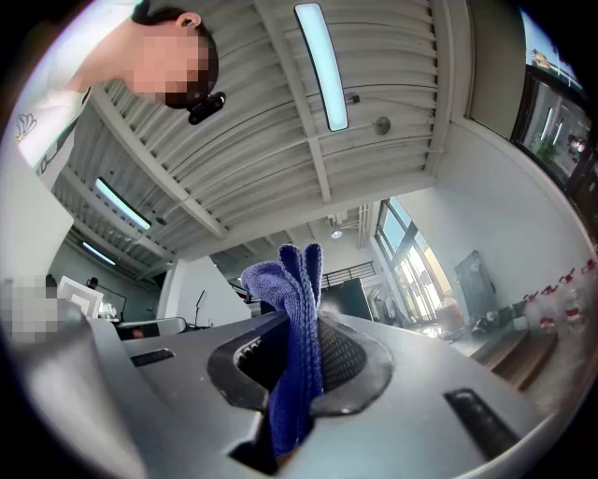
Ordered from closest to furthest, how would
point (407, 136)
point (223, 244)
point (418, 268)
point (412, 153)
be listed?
point (407, 136), point (412, 153), point (223, 244), point (418, 268)

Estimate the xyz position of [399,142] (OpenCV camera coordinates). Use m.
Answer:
(1.395, -1.445, 1.578)

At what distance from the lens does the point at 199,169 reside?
1534 millimetres

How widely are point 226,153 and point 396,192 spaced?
2563mm

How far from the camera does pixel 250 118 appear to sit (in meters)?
1.21

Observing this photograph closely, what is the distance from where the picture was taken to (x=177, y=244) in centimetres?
259.7

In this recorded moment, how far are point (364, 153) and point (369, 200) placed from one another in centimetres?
72.6

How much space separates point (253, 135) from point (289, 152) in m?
0.48

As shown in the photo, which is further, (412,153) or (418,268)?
(418,268)

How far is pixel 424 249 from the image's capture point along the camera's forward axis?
3.11 metres

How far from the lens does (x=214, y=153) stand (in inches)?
56.19

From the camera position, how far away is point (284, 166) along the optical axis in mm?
1769

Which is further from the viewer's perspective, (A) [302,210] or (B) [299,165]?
(A) [302,210]

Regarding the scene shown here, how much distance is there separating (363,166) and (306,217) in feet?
3.93

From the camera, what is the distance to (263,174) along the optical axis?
1.81 m

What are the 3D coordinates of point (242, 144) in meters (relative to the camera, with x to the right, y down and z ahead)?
(-0.733, -1.166, 1.424)

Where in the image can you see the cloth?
[297, 319]

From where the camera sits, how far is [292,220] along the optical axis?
7.350 feet
